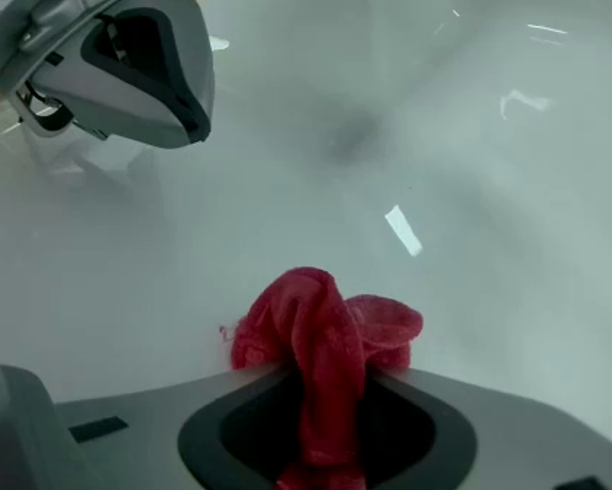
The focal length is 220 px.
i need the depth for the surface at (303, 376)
Roughly 8.8cm.

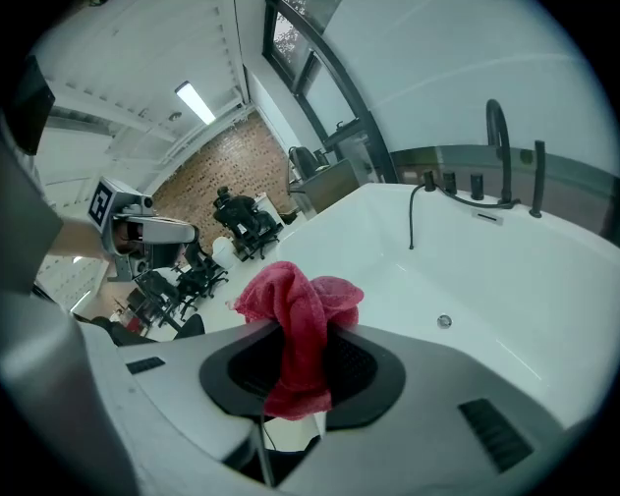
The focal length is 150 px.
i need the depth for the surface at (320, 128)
Roughly 159.8cm.

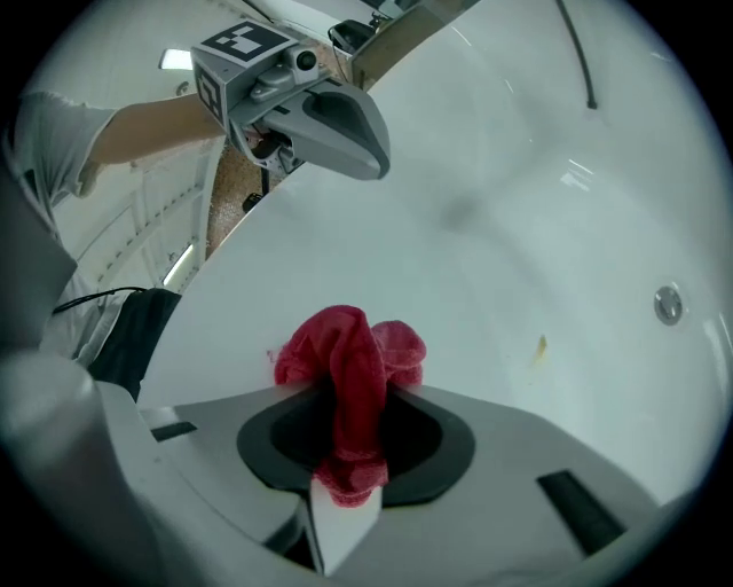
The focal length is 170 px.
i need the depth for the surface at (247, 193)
Roughly 243.6cm.

